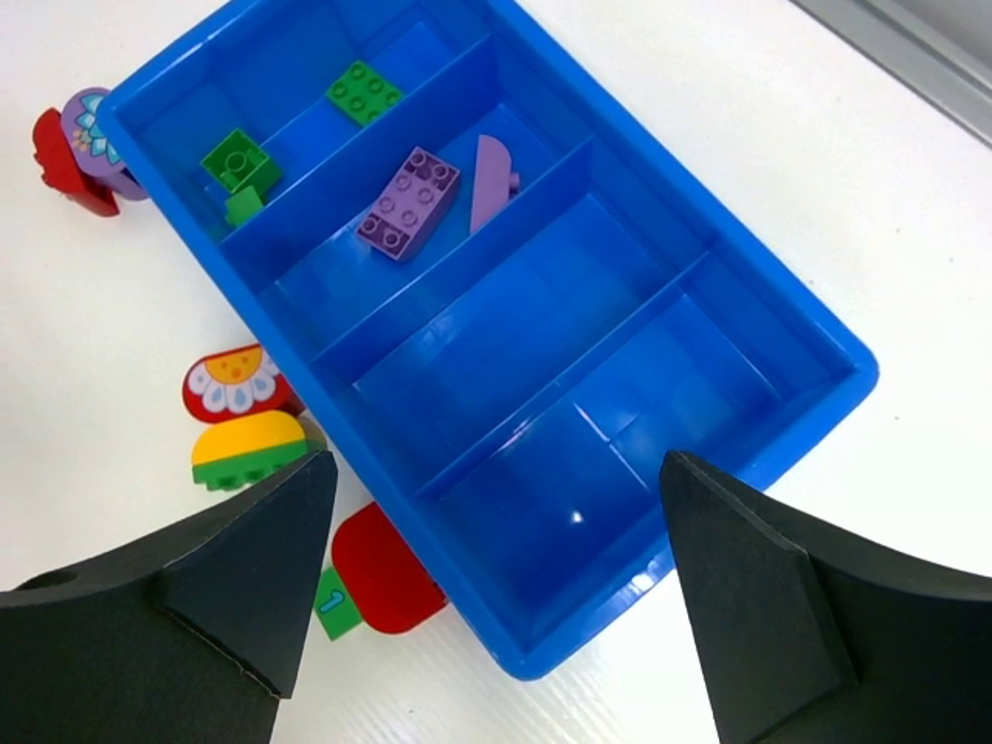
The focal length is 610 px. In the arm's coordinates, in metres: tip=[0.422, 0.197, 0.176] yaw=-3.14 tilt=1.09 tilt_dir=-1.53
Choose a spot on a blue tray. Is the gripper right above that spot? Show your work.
Blue tray: pixel (504, 380)
Going straight down, the gripper lands at: (527, 499)
Offset right in the image ~ -0.012 m
Offset up in the image ~ 0.066 m
Image right, in the arm's axes = (cos(yaw), sin(yaw)) = (cos(-3.14), sin(-3.14)) = (-1.000, -0.002)
Image up, in the arm's axes = (-sin(yaw), cos(yaw)) = (0.002, -1.000)
Move = offset right * image right + offset up * image up = -0.012 * (-1.000, -0.002) + 0.066 * (0.002, -1.000) = (0.012, -0.066) m
New position = tip + move = (0.422, 0.197) + (0.012, -0.066) = (0.434, 0.131) m
Length of the move = sqrt(0.012**2 + (-0.066)**2) = 0.067 m
Lined up (within 0.02 m)? 0.067 >= 0.02, so no
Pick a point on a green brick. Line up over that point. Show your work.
Green brick: pixel (245, 205)
Going straight down, the gripper lands at: (527, 499)
Offset right in the image ~ -0.154 m
Offset up in the image ~ 0.161 m
Image right, in the arm's axes = (cos(yaw), sin(yaw)) = (cos(-3.14), sin(-3.14)) = (-1.000, -0.002)
Image up, in the arm's axes = (-sin(yaw), cos(yaw)) = (0.002, -1.000)
Move = offset right * image right + offset up * image up = -0.154 * (-1.000, -0.002) + 0.161 * (0.002, -1.000) = (0.154, -0.161) m
New position = tip + move = (0.422, 0.197) + (0.154, -0.161) = (0.576, 0.036) m
Length of the move = sqrt(0.154**2 + (-0.161)**2) = 0.223 m
Lined up to begin with (within 0.02 m)? 0.223 >= 0.02, so no
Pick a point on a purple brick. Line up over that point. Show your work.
Purple brick: pixel (414, 202)
Going straight down, the gripper lands at: (527, 499)
Offset right in the image ~ -0.060 m
Offset up in the image ~ 0.165 m
Image right, in the arm's axes = (cos(yaw), sin(yaw)) = (cos(-3.14), sin(-3.14)) = (-1.000, -0.002)
Image up, in the arm's axes = (-sin(yaw), cos(yaw)) = (0.002, -1.000)
Move = offset right * image right + offset up * image up = -0.060 * (-1.000, -0.002) + 0.165 * (0.002, -1.000) = (0.060, -0.165) m
New position = tip + move = (0.422, 0.197) + (0.060, -0.165) = (0.482, 0.032) m
Length of the move = sqrt(0.060**2 + (-0.165)**2) = 0.176 m
Lined up to begin with (within 0.02 m)? 0.176 >= 0.02, so no
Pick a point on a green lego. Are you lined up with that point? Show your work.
Green lego: pixel (363, 93)
Going straight down, the gripper lands at: (527, 499)
Offset right in the image ~ -0.096 m
Offset up in the image ~ 0.244 m
Image right, in the arm's axes = (cos(yaw), sin(yaw)) = (cos(-3.14), sin(-3.14)) = (-1.000, -0.002)
Image up, in the arm's axes = (-sin(yaw), cos(yaw)) = (0.002, -1.000)
Move = offset right * image right + offset up * image up = -0.096 * (-1.000, -0.002) + 0.244 * (0.002, -1.000) = (0.096, -0.244) m
New position = tip + move = (0.422, 0.197) + (0.096, -0.244) = (0.518, -0.047) m
Length of the move = sqrt(0.096**2 + (-0.244)**2) = 0.262 m
Lined up (within 0.02 m)? 0.262 >= 0.02, so no
